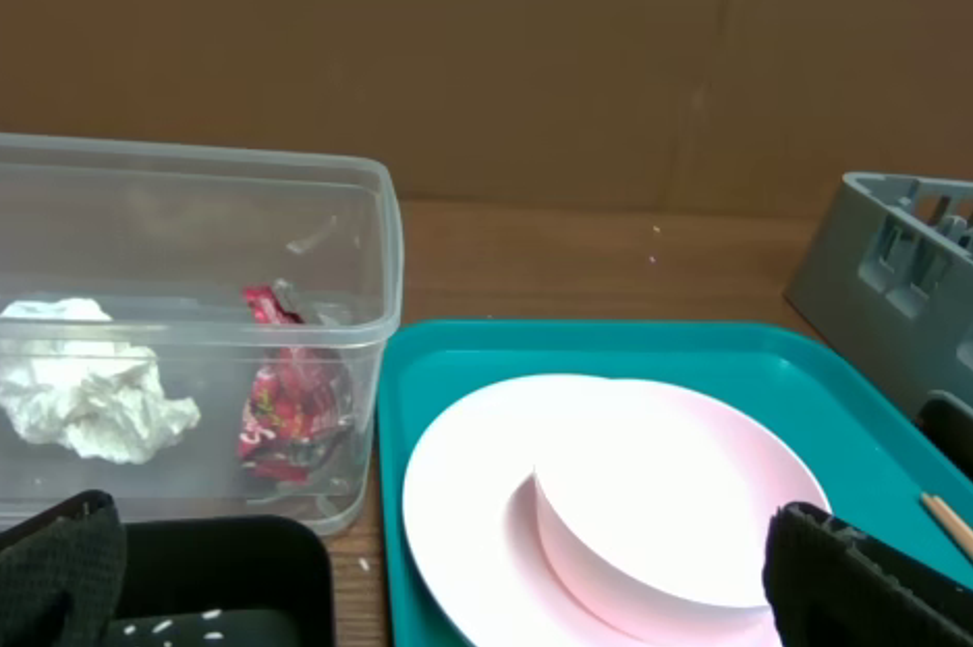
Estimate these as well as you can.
<question>Say whether the arm needs to shift left or right to align with the white-pink plate at x=517, y=614.</question>
<answer>Hmm, right.</answer>
<question>vertical gripper-frame offset to the white-pink plate at x=517, y=614?</question>
<answer>Approximately 15cm down.</answer>
<question>What about the bowl at x=664, y=475, within 32cm of the jaw tips?</question>
<answer>Yep</answer>
<question>how far in front of the tool tip is the white-pink plate at x=517, y=614, along the approach</question>
<answer>Estimated 11cm.</answer>
